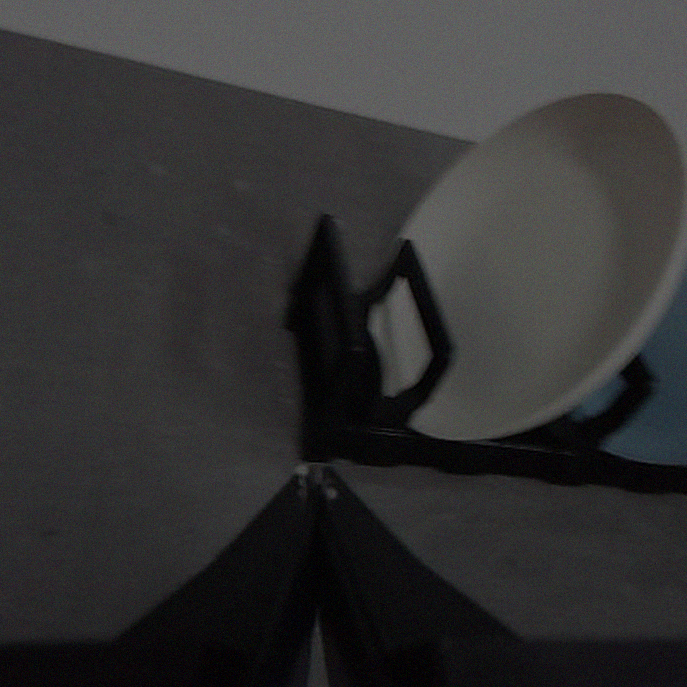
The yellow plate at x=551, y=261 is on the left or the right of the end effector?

right

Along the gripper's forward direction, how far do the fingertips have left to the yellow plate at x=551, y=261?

28.8 centimeters

